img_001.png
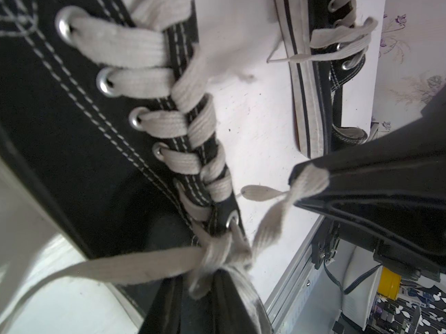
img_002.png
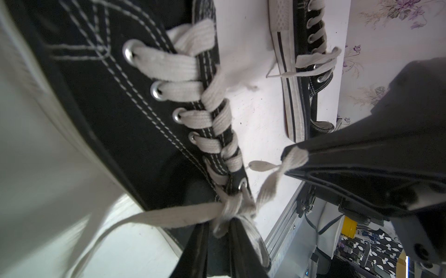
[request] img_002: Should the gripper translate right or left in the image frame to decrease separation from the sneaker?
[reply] left
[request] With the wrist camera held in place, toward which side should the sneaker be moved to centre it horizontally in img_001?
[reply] right
